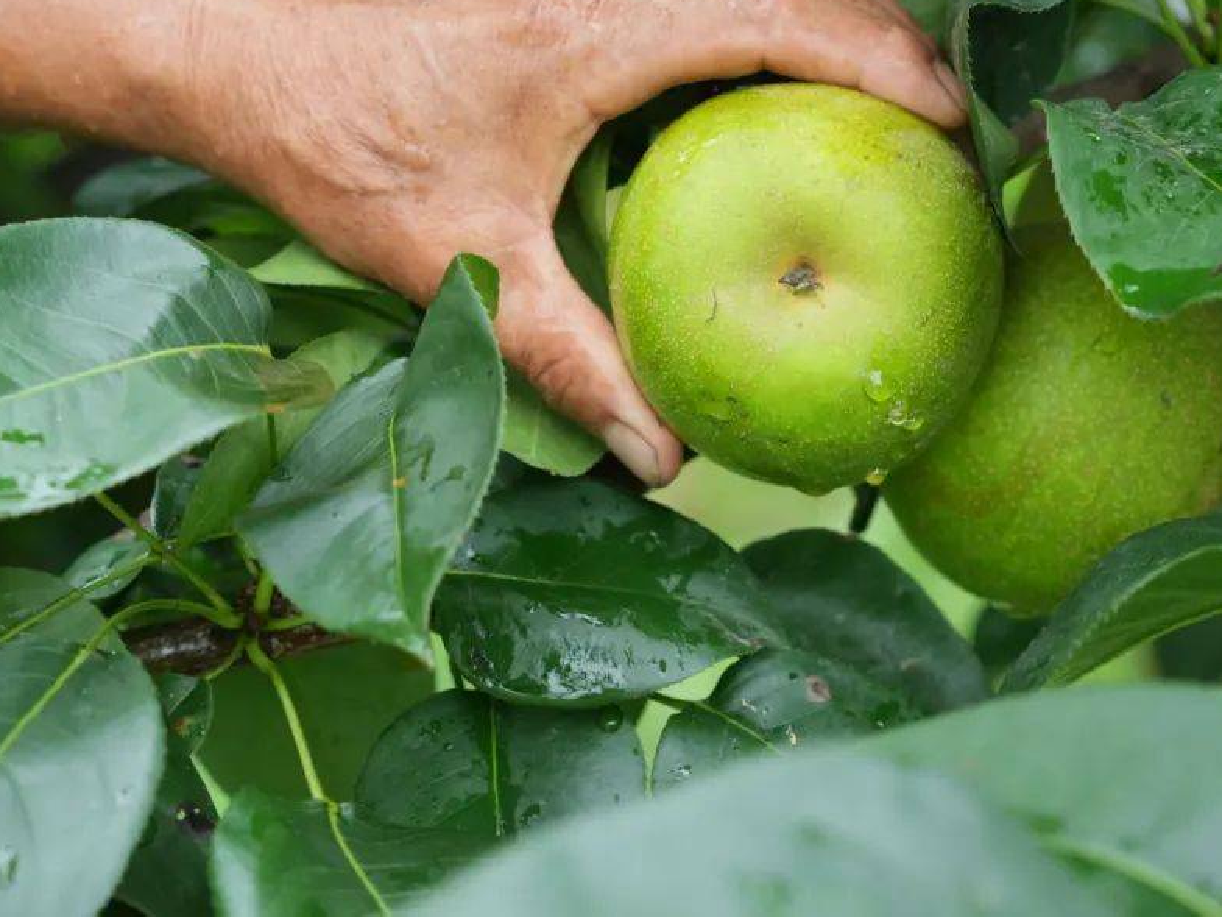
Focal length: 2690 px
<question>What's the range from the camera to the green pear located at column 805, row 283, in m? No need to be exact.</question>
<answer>0.51 m</answer>
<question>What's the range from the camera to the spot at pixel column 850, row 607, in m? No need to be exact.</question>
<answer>0.59 m</answer>
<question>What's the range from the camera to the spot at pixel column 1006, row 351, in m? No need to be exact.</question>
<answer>0.55 m</answer>
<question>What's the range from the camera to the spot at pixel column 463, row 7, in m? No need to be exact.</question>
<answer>0.55 m</answer>
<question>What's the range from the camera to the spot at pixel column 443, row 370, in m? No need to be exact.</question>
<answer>0.46 m</answer>
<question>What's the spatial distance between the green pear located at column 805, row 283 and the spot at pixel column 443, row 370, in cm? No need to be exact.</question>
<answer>8 cm</answer>
